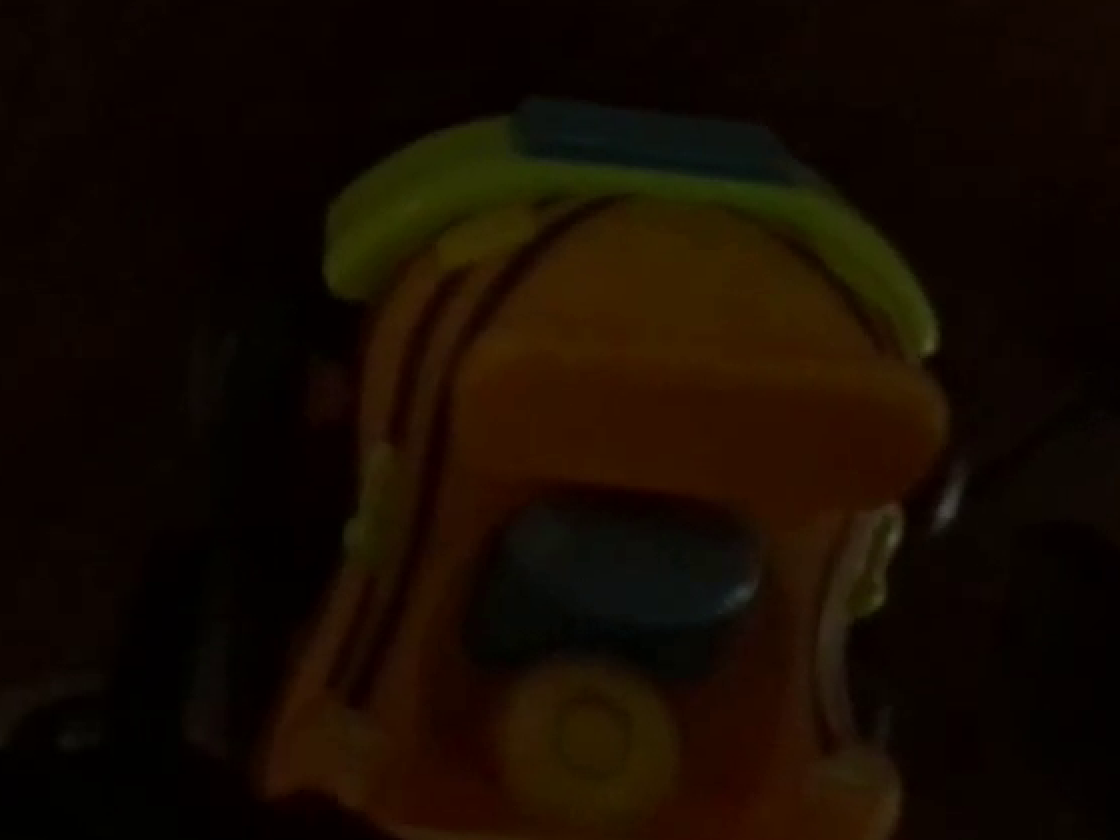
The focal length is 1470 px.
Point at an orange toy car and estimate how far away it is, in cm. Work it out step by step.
Pixel: (653, 421)
Opposite edges: (358, 481), (890, 550)
Apparent size = sqrt((890 - 358)**2 + (550 - 481)**2) = 536 px
Actual size ~ 6.0 cm
Distance from the camera = focal length * actual size / apparent size = 1470 * 6.0 / 536 = 16.5 cm
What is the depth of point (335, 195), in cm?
19.5
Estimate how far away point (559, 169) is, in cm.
16.2
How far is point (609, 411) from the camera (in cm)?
15.0
